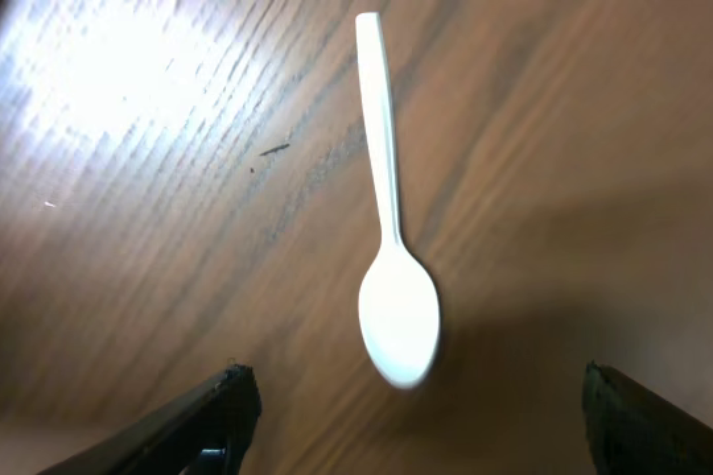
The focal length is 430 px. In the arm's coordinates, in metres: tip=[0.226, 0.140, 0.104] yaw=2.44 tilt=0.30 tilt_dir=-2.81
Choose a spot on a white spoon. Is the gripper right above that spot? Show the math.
White spoon: at (399, 298)
Going straight down, the gripper lands at: (376, 264)
Offset right in the picture ≈ 0.010 m
Offset up in the picture ≈ -0.016 m
Picture right, in the arm's axes = (cos(yaw), sin(yaw)) = (cos(2.44), sin(2.44)) = (-0.764, 0.645)
Picture up, in the arm's axes = (-sin(yaw), cos(yaw)) = (-0.645, -0.764)
Move = offset right * picture right + offset up * picture up = 0.010 * (-0.764, 0.645) + (-0.016) * (-0.645, -0.764) = (0.003, 0.019) m
Target = tip + move = (0.226, 0.140) + (0.003, 0.019) = (0.229, 0.159) m
Length of the move = sqrt(0.003^2 + 0.019^2) = 0.019 m
Lined up (within 0.02 m)? 0.019 < 0.02, so yes
